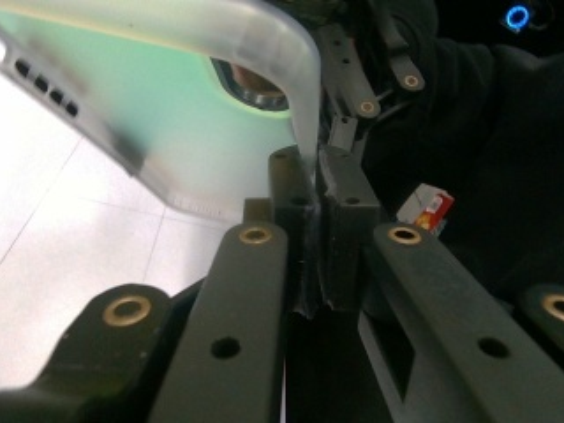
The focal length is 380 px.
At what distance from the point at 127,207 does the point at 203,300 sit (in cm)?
28.7

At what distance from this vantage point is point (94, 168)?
34.1cm

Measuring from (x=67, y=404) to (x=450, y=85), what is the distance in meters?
0.343

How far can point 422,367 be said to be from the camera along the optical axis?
0.060m

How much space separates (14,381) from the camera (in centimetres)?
21.3

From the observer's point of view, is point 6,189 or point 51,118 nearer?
point 6,189

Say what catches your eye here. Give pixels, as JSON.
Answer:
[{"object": "phone case", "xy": [173, 115]}]

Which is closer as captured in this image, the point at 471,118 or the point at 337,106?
the point at 337,106

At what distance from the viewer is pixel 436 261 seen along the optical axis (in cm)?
7.1

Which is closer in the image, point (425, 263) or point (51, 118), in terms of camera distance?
point (425, 263)

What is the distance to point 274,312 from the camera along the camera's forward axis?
0.061m

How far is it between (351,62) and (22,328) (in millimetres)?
243

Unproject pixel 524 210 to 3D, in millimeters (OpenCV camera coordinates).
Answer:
(193, -1, 303)

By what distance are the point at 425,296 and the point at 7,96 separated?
1.441ft

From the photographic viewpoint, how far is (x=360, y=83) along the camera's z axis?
152 mm

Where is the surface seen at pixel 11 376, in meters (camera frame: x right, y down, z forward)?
(-0.153, 0.093, 0.214)

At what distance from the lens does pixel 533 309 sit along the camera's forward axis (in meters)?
0.062

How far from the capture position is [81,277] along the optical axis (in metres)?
0.268
